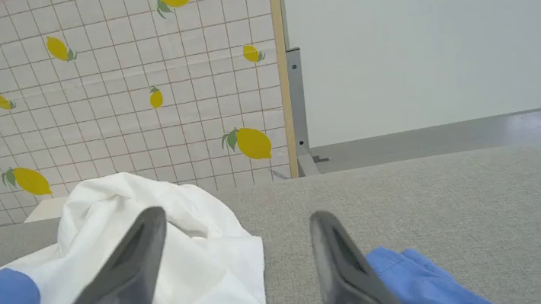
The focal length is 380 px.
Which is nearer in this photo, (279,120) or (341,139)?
(279,120)

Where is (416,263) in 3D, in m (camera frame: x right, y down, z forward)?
(0.100, 0.077, 0.267)

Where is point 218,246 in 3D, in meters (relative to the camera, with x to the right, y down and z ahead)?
(-0.041, 0.074, 0.288)

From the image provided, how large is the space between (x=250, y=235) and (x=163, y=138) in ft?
2.165

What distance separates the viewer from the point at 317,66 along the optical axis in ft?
3.519

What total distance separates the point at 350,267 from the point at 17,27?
37.28 inches

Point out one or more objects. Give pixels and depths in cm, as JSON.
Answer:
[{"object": "garment", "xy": [195, 270], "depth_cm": 25.3}, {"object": "white panel", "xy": [461, 11], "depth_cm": 105.1}, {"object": "lemon-tiled wall", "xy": [41, 102], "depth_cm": 85.0}]

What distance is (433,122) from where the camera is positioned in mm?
1181

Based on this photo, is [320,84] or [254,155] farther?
[320,84]

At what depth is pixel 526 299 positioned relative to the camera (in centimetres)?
24.7

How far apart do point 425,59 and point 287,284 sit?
97.9 cm

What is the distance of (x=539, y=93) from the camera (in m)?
1.172

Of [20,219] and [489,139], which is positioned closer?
[20,219]

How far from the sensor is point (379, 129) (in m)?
1.172

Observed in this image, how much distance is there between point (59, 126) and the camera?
34.66 inches

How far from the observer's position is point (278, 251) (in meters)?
0.309

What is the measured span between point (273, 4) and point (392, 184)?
0.554 meters

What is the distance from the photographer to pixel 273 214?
0.367m
